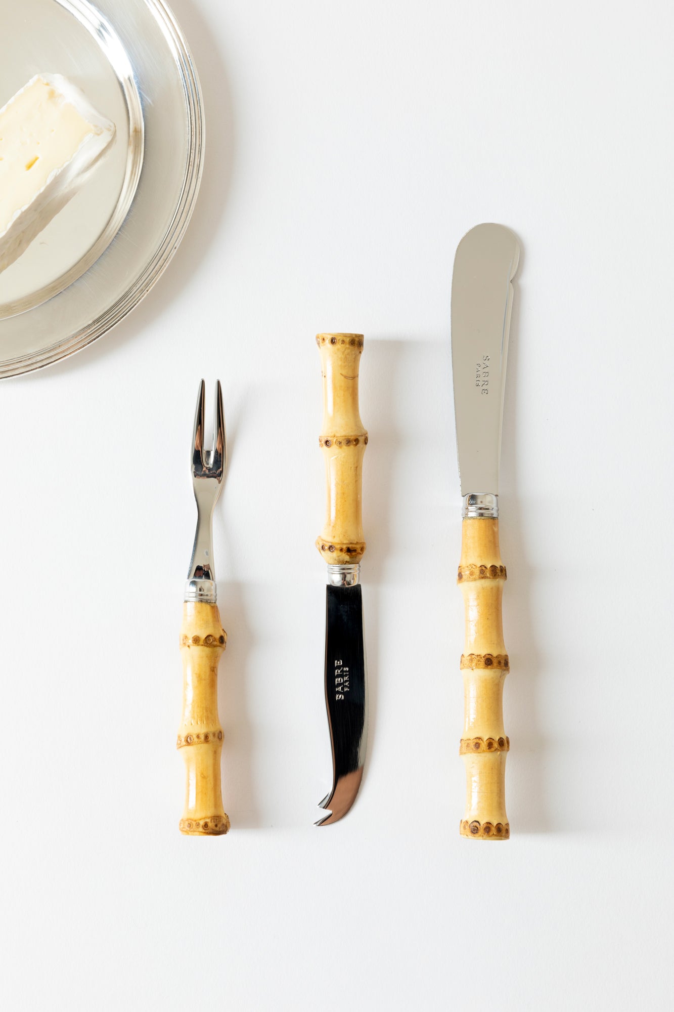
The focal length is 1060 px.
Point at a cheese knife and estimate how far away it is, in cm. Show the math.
Location: (482, 513)
Edges: (482, 224), (482, 837)
Size in the image = 837 - 224 = 613 px
Physical size ≈ 20.6 cm
Depth = focal length * physical size / size in the image = 1060 * 20.6 / 613 = 35.6 cm
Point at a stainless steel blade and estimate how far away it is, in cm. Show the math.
Location: (482, 350)
Edges: (476, 492), (486, 224)
Size in the image = sqrt((486 - 476)^2 + (492 - 224)^2) = 268 px
Physical size ≈ 9.2 cm
Depth = focal length * physical size / size in the image = 1060 * 9.2 / 268 = 36.4 cm
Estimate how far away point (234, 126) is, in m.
0.372
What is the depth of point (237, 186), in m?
0.371
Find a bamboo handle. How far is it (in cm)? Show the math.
Location: (482, 681)
Edges: (482, 517), (485, 839)
Size in the image = sqrt((485 - 482)^2 + (839 - 517)^2) = 322 px
Physical size ≈ 10.5 cm
Depth = focal length * physical size / size in the image = 1060 * 10.5 / 322 = 34.6 cm
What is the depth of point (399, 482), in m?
0.368
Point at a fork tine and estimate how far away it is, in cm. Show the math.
Location: (219, 433)
Edges: (219, 379), (222, 474)
Size in the image = sqrt((222 - 219)^2 + (474 - 379)^2) = 95 px
Physical size ≈ 3.2 cm
Depth = focal length * physical size / size in the image = 1060 * 3.2 / 95 = 35.7 cm
